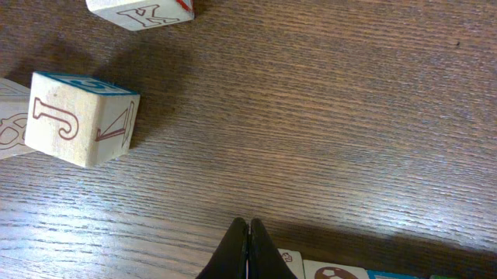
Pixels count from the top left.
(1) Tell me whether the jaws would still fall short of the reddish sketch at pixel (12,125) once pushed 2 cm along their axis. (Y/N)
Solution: Y
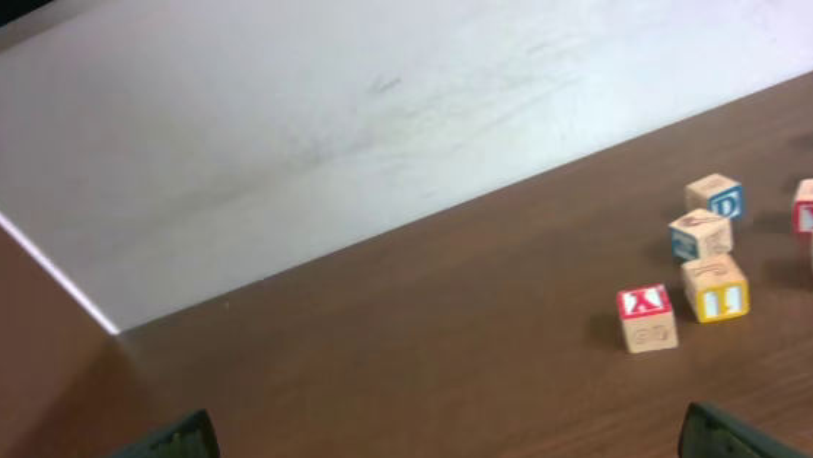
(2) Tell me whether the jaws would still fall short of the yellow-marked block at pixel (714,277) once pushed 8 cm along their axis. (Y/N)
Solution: Y
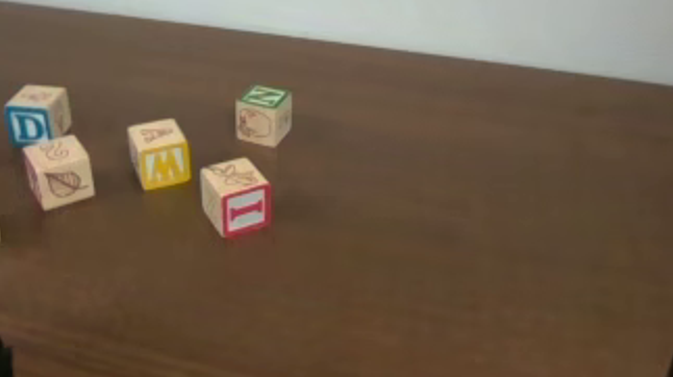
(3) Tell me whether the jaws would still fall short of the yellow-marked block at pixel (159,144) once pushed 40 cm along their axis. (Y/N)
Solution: N
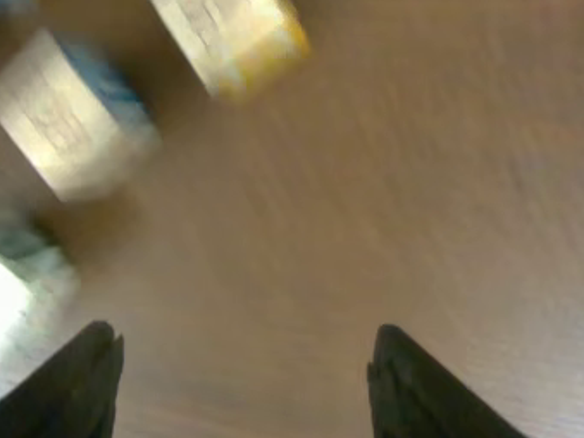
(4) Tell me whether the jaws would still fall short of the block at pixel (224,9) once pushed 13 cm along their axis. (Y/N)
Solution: N
